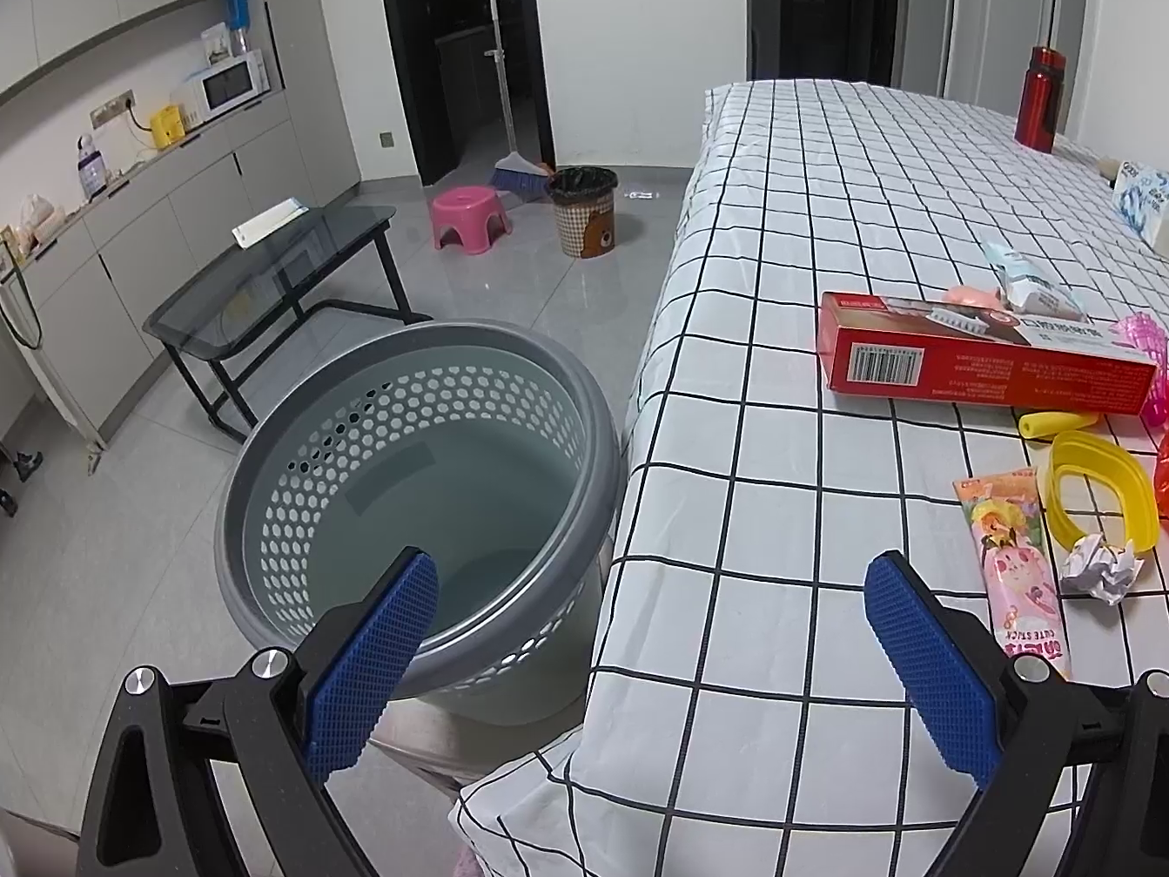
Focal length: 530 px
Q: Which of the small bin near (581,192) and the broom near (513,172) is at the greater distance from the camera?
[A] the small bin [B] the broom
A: B
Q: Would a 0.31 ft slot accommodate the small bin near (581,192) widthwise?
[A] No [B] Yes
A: A
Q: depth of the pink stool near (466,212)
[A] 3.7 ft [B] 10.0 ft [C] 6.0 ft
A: C
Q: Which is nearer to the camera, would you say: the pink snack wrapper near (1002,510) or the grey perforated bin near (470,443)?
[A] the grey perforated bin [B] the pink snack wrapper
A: B
